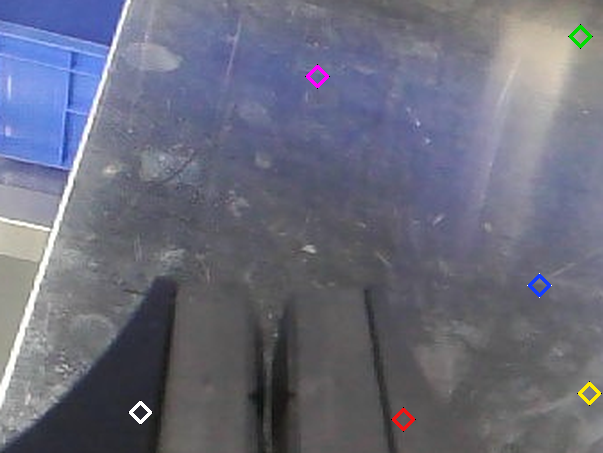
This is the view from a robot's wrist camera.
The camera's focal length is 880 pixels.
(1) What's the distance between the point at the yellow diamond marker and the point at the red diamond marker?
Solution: 27.2 cm.
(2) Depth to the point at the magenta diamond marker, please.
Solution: 39.9 cm.
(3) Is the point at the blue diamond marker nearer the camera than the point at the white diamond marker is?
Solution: No.
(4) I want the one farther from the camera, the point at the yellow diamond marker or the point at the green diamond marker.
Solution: The point at the green diamond marker.
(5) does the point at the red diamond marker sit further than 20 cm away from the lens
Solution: No.
